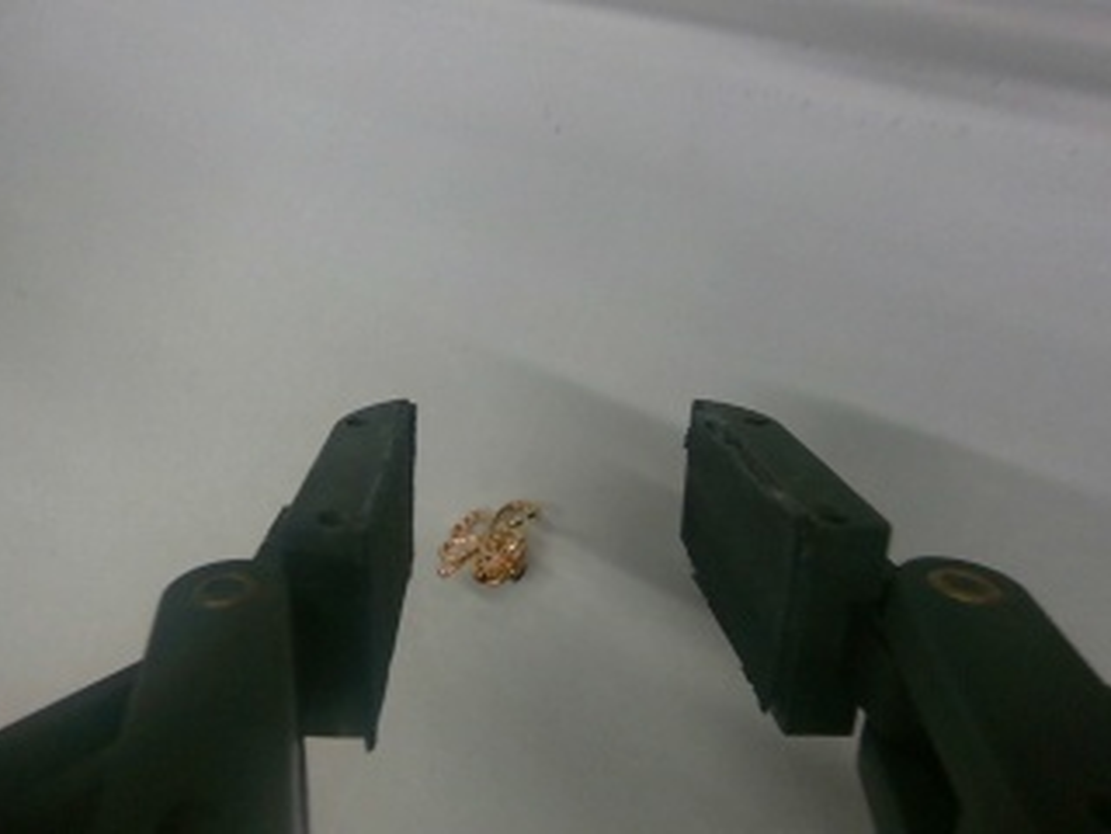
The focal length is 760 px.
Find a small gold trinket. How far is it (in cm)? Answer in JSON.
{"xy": [491, 540], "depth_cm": 13.8}
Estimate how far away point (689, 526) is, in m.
0.098
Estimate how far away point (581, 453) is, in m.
0.137
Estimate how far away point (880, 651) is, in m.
0.069
